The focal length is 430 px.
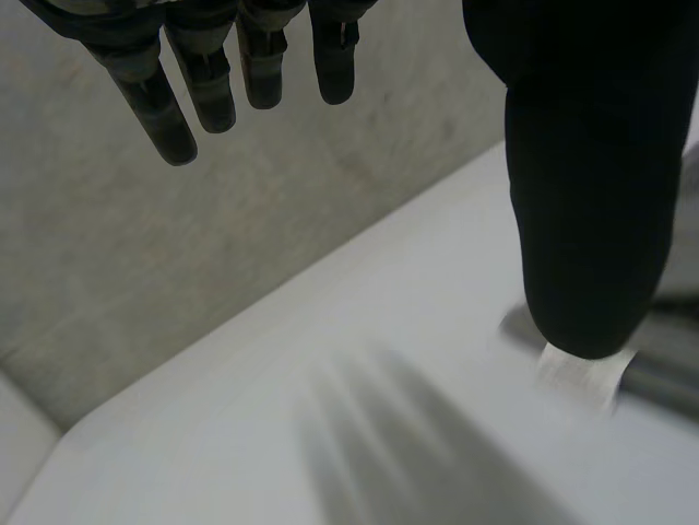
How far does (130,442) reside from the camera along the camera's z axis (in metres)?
0.477

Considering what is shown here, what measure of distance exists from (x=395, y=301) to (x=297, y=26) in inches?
18.04

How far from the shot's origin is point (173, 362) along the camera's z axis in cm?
64.5

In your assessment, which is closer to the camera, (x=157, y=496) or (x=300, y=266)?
(x=157, y=496)

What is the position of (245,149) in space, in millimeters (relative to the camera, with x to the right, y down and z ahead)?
(-159, -177, 648)

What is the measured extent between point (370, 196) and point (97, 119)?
413 millimetres

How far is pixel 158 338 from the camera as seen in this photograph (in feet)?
2.157

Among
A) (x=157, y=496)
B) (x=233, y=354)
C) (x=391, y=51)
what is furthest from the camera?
(x=391, y=51)

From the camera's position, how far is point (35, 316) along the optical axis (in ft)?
1.986

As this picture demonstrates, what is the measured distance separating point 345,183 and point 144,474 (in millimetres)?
485

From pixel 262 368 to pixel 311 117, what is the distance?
0.399 meters

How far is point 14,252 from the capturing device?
0.585 m

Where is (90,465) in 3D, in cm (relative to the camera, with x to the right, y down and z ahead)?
(-29.3, 22.4, 47.8)

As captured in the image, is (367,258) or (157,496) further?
(367,258)

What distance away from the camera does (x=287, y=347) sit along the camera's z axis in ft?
1.576

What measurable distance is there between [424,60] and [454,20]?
0.286 feet

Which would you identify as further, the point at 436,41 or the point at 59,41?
the point at 436,41

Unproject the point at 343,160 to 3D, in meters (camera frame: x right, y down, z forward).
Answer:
(-0.011, -0.171, 0.695)

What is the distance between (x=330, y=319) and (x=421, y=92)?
441mm

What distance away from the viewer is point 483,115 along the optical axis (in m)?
0.753

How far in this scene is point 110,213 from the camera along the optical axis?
610 millimetres

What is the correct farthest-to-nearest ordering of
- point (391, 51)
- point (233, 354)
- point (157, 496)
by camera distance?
point (391, 51) > point (233, 354) > point (157, 496)

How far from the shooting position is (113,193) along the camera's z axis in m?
0.606
